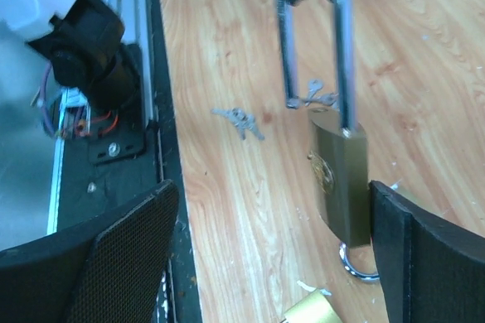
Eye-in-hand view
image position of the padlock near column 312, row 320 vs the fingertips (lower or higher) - lower
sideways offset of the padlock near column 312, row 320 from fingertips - 29 mm to the right
